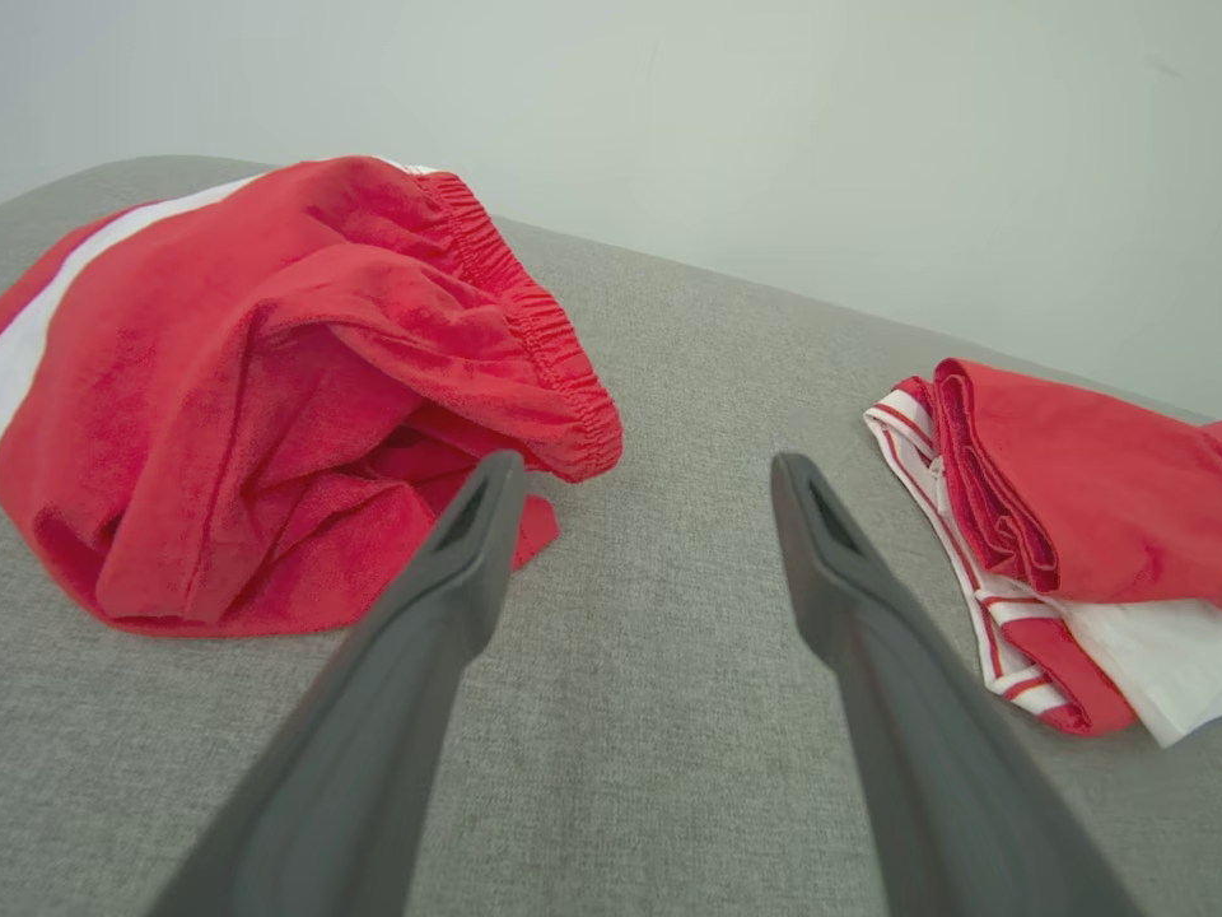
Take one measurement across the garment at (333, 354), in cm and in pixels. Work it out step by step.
Real size ≈ 14.4 cm
Opposite edges: (25, 538), (508, 250)
Size in the image = √((508 − 25)² + (538 − 250)²) = 562 px
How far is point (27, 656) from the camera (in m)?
0.13
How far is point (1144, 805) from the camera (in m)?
0.19
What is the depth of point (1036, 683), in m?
0.20
